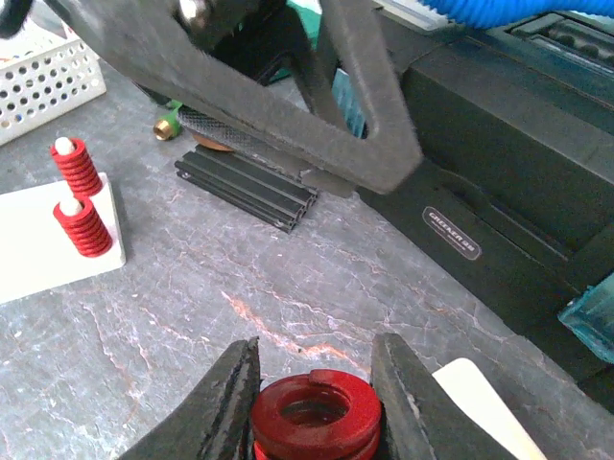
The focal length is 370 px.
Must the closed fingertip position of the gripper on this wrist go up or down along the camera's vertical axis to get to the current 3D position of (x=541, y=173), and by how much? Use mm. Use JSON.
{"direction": "up", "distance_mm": 67}

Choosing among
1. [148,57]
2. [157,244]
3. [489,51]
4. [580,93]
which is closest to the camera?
[148,57]

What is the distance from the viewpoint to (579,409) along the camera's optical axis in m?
0.29

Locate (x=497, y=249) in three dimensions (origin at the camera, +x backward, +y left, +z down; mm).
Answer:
(-285, -148, 16)

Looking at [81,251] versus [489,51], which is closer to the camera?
[489,51]

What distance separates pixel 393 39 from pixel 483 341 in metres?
0.26

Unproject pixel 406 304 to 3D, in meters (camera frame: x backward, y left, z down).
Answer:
(-0.336, -0.092, 0.069)

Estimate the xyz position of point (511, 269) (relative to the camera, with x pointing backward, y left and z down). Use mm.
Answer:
(-283, -159, 32)

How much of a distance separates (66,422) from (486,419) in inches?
11.24

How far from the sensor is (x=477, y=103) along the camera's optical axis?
247mm

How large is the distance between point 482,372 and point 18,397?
35.7 cm

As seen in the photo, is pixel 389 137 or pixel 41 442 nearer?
pixel 389 137

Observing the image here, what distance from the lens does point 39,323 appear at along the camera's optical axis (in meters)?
0.31

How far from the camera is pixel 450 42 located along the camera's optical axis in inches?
10.62

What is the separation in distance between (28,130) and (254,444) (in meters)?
0.53

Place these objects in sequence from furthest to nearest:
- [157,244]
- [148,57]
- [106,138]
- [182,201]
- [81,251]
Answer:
[106,138], [182,201], [157,244], [81,251], [148,57]

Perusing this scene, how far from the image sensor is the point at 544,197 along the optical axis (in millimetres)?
238

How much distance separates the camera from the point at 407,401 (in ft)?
0.20

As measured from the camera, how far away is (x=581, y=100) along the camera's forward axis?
230 mm

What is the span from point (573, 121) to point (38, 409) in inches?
16.04

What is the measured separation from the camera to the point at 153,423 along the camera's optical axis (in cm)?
26.6

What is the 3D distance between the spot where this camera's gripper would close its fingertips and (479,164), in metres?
0.22

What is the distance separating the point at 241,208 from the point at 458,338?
0.791 ft

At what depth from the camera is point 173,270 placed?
0.35 meters

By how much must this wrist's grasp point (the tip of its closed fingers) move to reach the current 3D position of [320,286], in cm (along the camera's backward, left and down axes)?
(-24.8, -1.4, 2.0)

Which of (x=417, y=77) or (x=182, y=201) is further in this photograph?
(x=182, y=201)

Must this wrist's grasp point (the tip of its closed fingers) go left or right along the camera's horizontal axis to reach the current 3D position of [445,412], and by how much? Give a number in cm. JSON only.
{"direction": "right", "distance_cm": 2.0}
